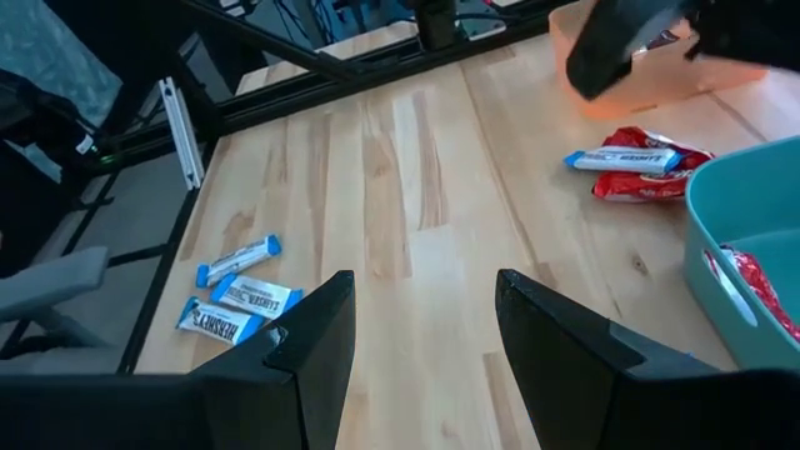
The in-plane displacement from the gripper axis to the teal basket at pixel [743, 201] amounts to 21.3cm to the right and 2.4cm down.
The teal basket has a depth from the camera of 26.1cm.
